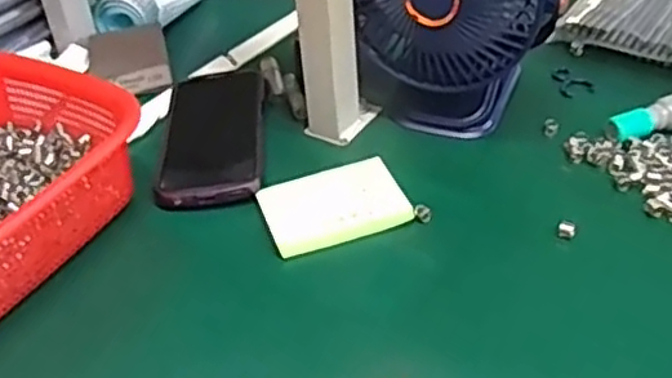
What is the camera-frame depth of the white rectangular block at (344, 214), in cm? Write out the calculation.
Edge pixels: (267, 226), (401, 188)
Physical span across the view ≈ 9.6 cm
Span in pixels = √((401 − 267)² + (226 − 188)²) = 139 px
Focal length ≈ 770 px
Distance = focal length × physical span ÷ span in pixels = 770 × 9.6 ÷ 139 = 53.2 cm
